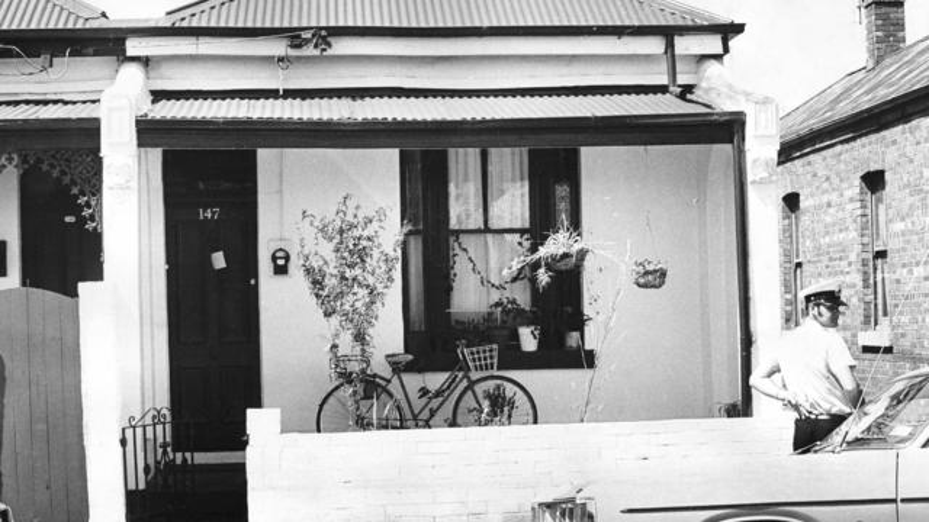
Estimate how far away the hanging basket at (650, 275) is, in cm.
1021.9
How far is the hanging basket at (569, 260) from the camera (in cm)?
1075.0
